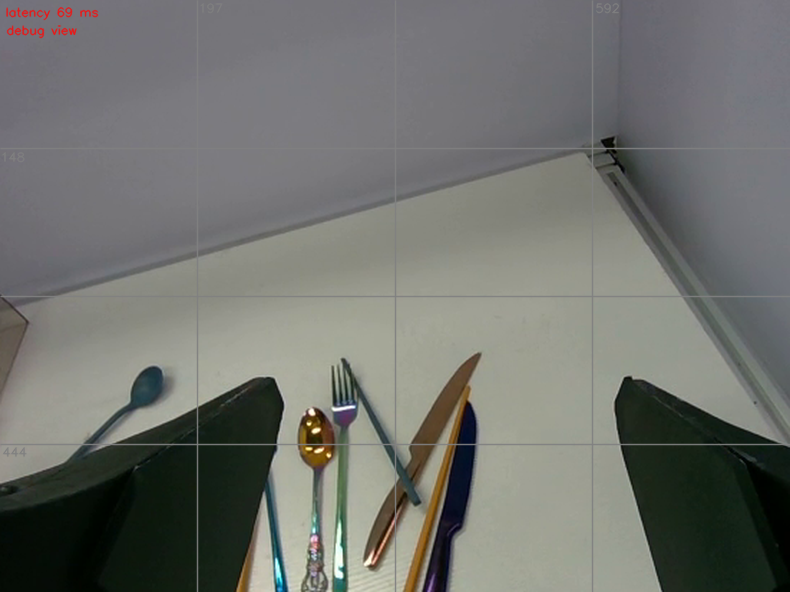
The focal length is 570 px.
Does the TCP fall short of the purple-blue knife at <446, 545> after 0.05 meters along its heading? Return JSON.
{"estimate": true}

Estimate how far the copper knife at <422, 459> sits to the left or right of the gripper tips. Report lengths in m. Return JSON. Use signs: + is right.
{"right_m": -0.019}

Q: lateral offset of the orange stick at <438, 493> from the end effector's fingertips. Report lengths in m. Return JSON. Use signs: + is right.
{"right_m": -0.005}

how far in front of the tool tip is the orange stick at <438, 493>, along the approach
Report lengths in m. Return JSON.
{"estimate_m": 0.106}

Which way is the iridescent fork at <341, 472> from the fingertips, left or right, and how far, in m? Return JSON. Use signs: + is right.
{"right_m": -0.089}

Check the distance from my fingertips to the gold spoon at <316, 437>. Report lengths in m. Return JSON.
{"estimate_m": 0.377}

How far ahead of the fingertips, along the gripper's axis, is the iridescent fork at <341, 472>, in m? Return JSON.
{"estimate_m": 0.133}

